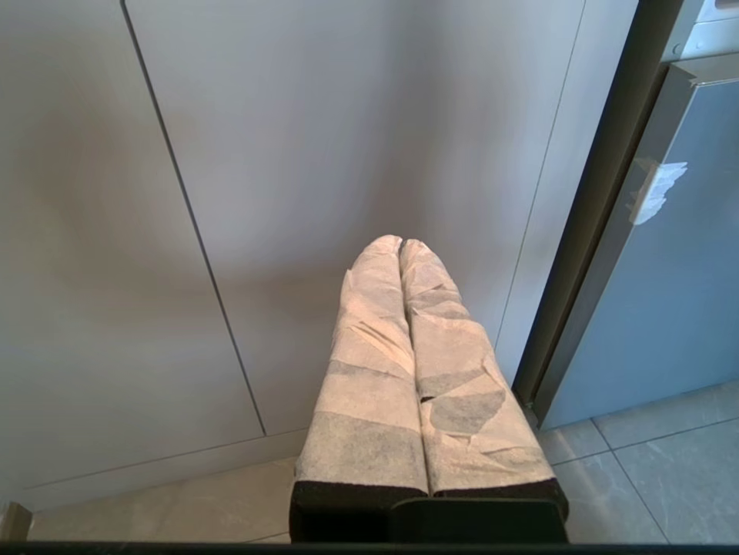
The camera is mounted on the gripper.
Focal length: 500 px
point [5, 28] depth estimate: 0.395 m.
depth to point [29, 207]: 0.502 m.
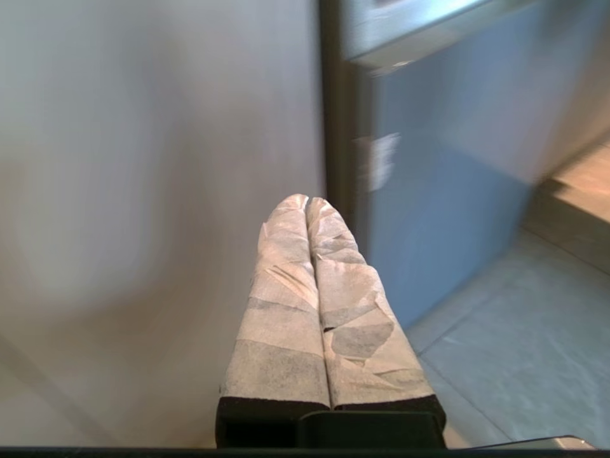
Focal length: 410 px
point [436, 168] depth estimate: 0.766 m.
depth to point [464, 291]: 1.248 m.
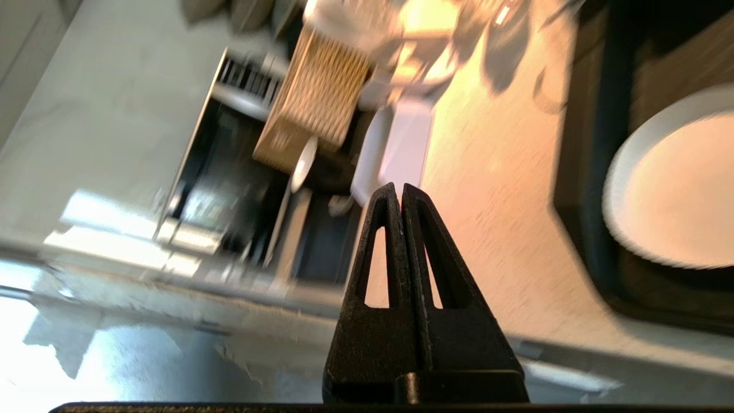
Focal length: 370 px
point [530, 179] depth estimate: 0.344 m.
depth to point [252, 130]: 1.038 m.
